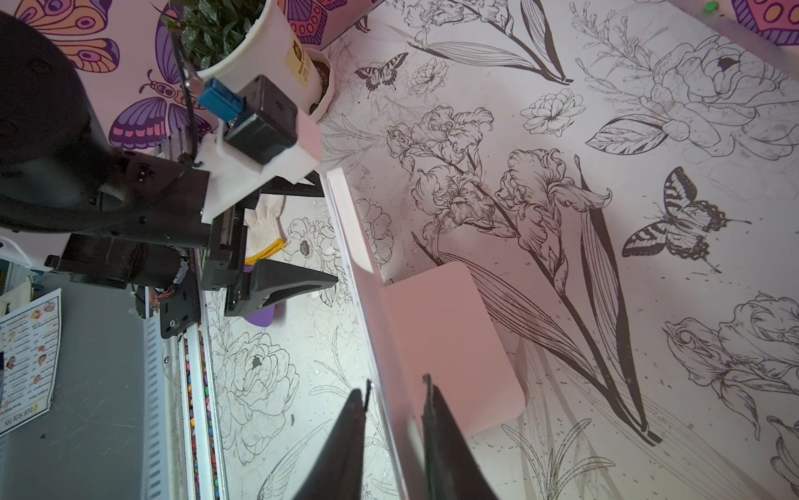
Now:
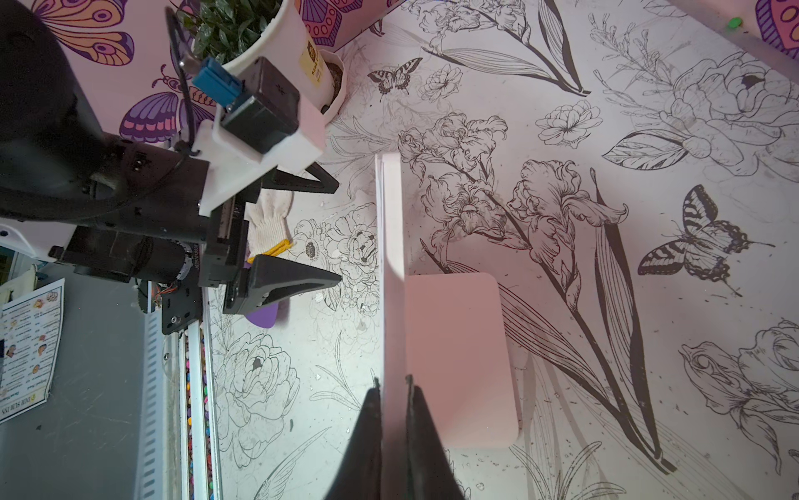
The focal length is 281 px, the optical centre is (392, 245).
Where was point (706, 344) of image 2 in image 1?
[688, 320]
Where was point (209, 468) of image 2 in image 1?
[213, 466]
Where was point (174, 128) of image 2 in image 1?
[164, 134]
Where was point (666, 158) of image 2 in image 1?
[647, 142]
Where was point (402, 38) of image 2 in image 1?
[387, 33]
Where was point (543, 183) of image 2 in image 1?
[529, 171]
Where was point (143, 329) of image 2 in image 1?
[142, 334]
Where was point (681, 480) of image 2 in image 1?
[666, 450]
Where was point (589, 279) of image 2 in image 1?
[576, 264]
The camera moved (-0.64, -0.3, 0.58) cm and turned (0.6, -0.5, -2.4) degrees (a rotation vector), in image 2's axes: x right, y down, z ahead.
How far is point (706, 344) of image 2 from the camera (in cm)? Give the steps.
Same point in image 1: (688, 320)
Lens distortion: small
With the camera's turn undone = (688, 320) rotated by (-0.6, 0.5, 2.4) degrees = (691, 336)
Disparity in x = 691 - 706 = -15 px
Pixels from centre = 691 - 392 = 299 px
Depth = (focal length × move right - pixels from centre × move ahead) / disparity = (281 × (-0.64) - 299 × 0.58) / (-15) = (-179.84 - 173.42) / (-15) = -353.26 / (-15) = 23.6 cm
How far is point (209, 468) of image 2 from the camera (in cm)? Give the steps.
Same point in image 1: (213, 466)
Lens distortion: small, but non-square pixels can throw off triangulation
Depth by eye ≈ 34.2 cm
